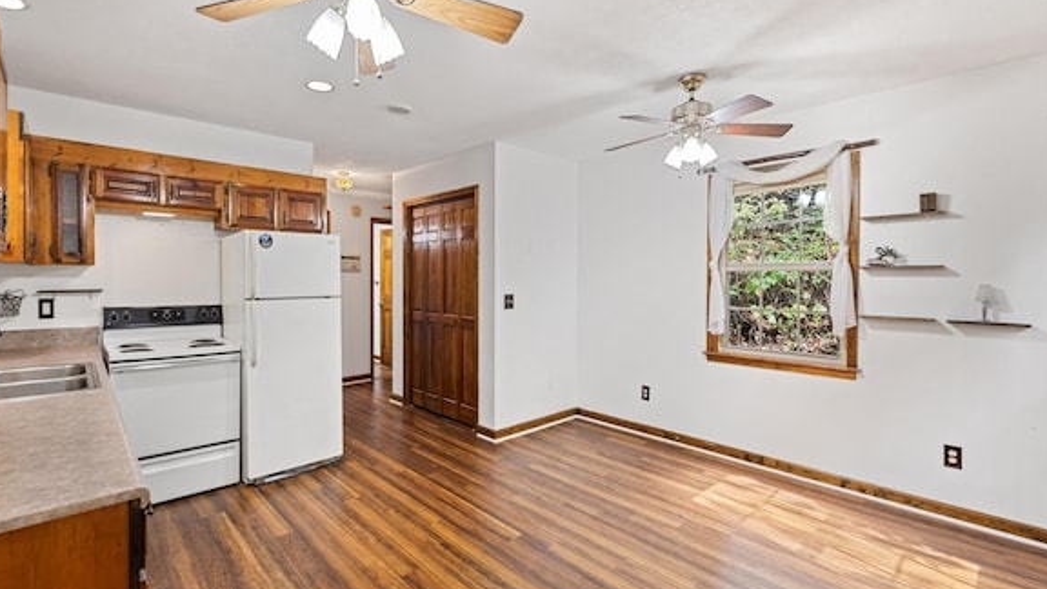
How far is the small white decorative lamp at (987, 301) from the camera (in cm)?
277.5
